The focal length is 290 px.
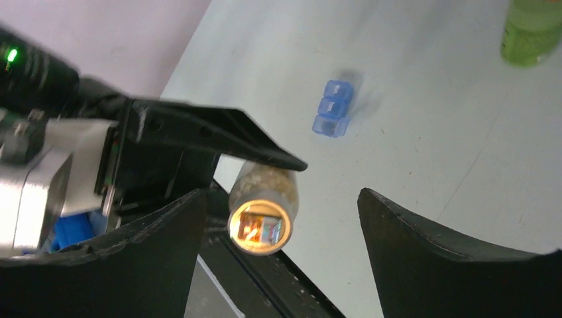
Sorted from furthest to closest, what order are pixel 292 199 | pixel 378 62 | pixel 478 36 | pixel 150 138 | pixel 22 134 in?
pixel 378 62
pixel 478 36
pixel 292 199
pixel 150 138
pixel 22 134

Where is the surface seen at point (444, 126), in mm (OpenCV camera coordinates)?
(210, -44, 369)

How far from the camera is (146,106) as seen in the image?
15.9cm

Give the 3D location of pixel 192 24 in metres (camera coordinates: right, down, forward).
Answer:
(-0.240, -0.358, 0.748)

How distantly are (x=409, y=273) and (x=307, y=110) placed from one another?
1.364ft

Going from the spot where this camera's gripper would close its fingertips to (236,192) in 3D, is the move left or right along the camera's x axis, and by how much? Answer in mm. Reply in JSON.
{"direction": "left", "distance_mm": 31}

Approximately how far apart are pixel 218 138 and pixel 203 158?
2.07 inches

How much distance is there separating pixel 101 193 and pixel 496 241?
390 millimetres

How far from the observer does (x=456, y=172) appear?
0.352m

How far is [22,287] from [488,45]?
1.527ft

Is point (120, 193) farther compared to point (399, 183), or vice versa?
point (399, 183)

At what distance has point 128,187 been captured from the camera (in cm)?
18.4

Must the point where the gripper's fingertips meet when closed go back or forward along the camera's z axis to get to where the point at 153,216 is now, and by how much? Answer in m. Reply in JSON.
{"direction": "back", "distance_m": 0.048}

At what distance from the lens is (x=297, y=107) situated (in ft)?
1.637

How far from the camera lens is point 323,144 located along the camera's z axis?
0.459 meters

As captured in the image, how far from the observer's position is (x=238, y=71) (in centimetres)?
59.8

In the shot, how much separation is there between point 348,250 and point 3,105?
1.275 feet

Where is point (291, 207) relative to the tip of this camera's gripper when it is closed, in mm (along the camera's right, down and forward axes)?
(6, 13, 35)

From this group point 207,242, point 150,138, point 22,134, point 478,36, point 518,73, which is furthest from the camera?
point 207,242

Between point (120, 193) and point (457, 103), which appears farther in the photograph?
point (457, 103)

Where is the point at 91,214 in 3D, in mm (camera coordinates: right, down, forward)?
(-554, 158, 816)

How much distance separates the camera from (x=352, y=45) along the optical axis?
0.464 m

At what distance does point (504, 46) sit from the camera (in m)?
0.324

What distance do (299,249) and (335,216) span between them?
0.259 ft

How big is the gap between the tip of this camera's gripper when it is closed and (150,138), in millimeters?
84

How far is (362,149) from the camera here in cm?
42.3

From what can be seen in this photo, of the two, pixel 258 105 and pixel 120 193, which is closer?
pixel 120 193
